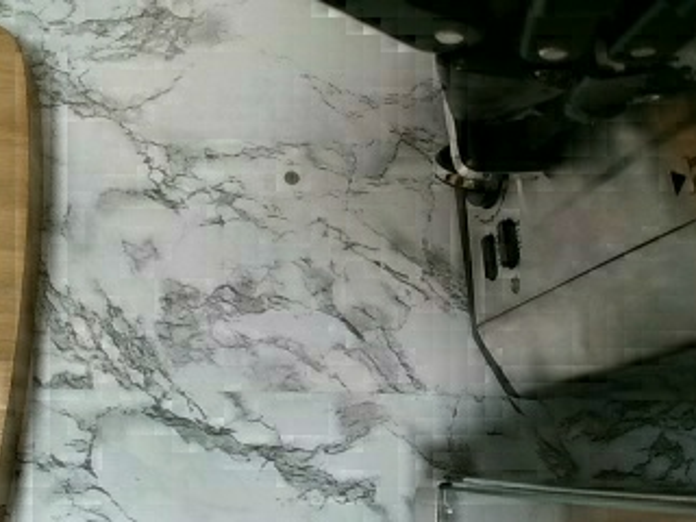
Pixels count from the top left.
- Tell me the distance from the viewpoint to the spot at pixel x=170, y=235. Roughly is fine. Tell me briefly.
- Around 10 inches.
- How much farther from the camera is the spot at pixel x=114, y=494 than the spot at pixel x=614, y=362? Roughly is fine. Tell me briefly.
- 2 inches behind.
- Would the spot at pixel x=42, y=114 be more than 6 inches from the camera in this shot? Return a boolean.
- true
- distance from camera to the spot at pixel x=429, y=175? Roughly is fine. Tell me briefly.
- I'd say 11 inches.
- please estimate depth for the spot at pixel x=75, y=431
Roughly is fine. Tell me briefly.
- About 9 inches from the camera.
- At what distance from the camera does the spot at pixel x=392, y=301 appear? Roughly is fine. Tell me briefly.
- 11 inches or so.
